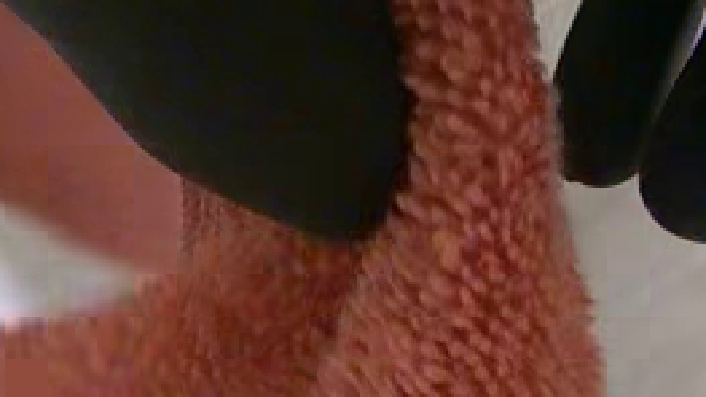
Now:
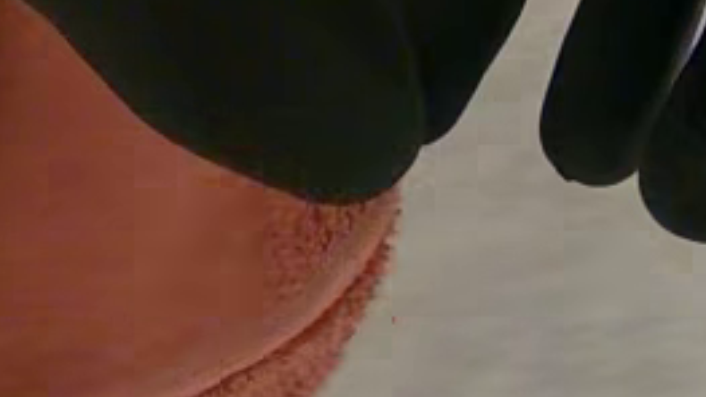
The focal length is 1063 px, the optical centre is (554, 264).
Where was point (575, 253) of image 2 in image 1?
out of view
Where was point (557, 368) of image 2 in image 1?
out of view
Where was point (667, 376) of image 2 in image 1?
out of view
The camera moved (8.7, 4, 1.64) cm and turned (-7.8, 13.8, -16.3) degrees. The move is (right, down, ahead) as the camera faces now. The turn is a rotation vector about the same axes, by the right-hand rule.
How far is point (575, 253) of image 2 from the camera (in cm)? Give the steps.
Same point in image 1: out of view, so can't triangulate
Estimated depth ≈ 61.4 cm
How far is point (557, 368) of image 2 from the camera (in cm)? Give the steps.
Same point in image 1: out of view, so can't triangulate
Estimated depth ≈ 60.6 cm
